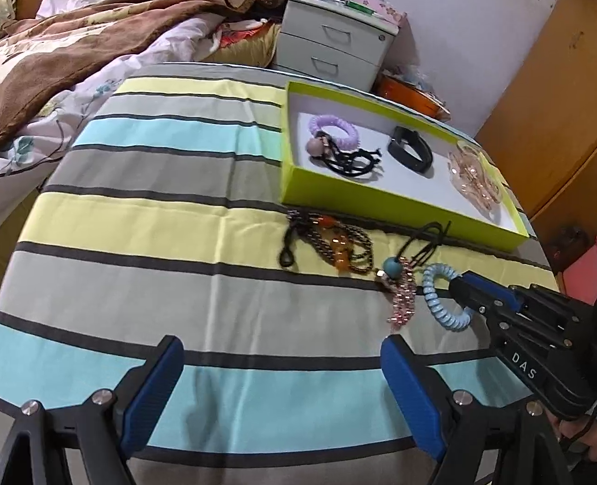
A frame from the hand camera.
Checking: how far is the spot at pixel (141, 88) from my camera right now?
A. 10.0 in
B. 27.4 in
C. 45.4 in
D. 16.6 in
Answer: A
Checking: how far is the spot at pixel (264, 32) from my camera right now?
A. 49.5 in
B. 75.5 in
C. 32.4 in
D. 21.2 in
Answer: C
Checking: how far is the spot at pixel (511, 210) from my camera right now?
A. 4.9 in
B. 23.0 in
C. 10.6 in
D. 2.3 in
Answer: C
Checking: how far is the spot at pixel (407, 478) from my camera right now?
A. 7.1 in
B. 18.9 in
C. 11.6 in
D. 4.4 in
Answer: D
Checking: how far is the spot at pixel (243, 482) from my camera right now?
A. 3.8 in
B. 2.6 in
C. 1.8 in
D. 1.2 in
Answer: A
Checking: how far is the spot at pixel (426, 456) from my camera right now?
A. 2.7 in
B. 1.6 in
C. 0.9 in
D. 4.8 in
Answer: D
